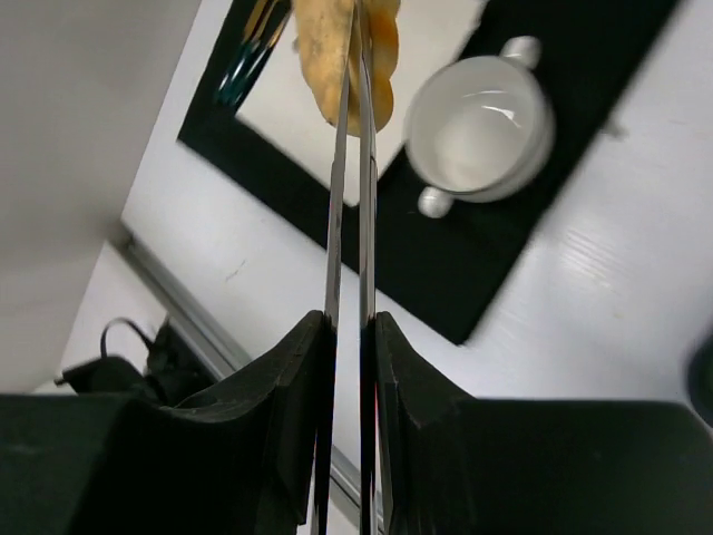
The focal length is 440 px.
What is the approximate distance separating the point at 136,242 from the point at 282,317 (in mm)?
320

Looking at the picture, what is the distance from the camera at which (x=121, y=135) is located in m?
0.61

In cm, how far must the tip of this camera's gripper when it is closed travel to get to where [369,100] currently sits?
10.7

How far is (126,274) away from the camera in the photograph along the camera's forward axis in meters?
0.65

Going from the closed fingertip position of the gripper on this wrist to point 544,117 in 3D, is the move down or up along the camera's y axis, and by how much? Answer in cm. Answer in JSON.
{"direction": "up", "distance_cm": 12.5}

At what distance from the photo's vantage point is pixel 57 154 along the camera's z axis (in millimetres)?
564

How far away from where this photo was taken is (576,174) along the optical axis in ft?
1.12

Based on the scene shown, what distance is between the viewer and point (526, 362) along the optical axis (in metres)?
0.36

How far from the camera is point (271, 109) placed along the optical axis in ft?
1.61

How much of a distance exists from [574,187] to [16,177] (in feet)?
2.10

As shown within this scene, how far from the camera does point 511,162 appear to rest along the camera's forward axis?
1.098ft

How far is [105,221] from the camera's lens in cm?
66.1

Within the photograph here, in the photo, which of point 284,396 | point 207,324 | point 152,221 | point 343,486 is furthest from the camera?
point 152,221

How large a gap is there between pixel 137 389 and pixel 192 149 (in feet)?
1.01

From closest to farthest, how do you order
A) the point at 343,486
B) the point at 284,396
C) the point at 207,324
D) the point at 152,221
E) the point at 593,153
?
the point at 284,396 → the point at 593,153 → the point at 343,486 → the point at 207,324 → the point at 152,221

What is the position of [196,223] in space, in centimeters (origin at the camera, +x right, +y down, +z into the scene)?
(-22.5, -5.4, 57.8)

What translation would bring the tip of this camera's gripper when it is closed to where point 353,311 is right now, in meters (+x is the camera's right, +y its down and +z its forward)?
(-0.007, 0.029, 0.297)

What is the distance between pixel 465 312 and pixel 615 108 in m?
0.19

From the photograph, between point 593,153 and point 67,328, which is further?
point 67,328

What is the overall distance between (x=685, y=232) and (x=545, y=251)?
0.09 meters

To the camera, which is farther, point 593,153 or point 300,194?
point 300,194

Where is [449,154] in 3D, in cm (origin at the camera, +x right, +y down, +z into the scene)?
(7.1, -9.4, 37.2)

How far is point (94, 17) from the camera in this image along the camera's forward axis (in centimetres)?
51.3

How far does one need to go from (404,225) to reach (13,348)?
659mm

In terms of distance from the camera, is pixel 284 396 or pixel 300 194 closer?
pixel 284 396

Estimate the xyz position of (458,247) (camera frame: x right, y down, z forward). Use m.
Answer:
(0.079, -0.014, 0.376)

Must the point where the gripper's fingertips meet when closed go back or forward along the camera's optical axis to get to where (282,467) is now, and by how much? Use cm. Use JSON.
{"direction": "back", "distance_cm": 8.5}
